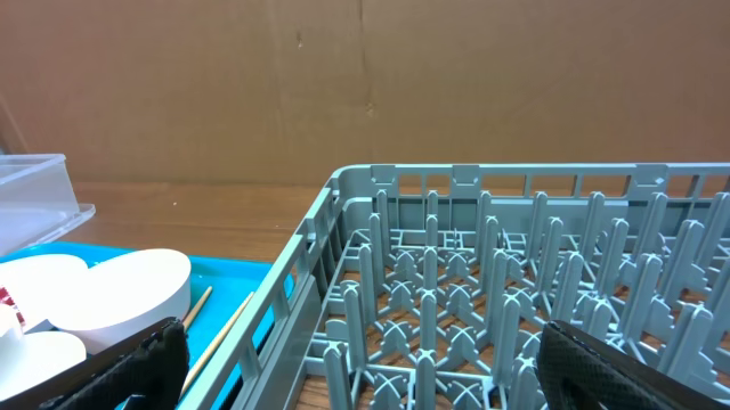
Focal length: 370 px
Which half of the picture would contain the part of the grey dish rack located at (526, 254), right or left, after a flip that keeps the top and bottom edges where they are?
left

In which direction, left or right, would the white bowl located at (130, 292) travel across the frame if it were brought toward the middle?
right

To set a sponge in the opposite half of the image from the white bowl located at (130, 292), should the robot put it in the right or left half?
right

